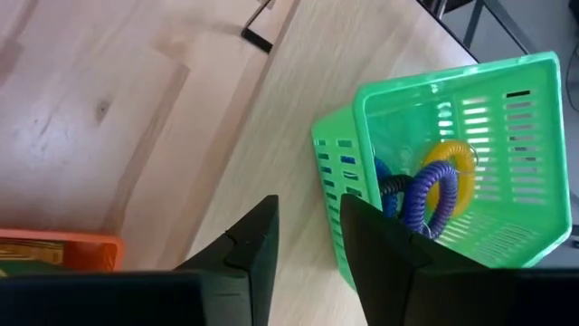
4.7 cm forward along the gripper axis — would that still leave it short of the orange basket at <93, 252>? Yes
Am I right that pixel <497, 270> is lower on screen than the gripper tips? Yes
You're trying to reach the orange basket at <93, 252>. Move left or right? Left
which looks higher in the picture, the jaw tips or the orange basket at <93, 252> The jaw tips
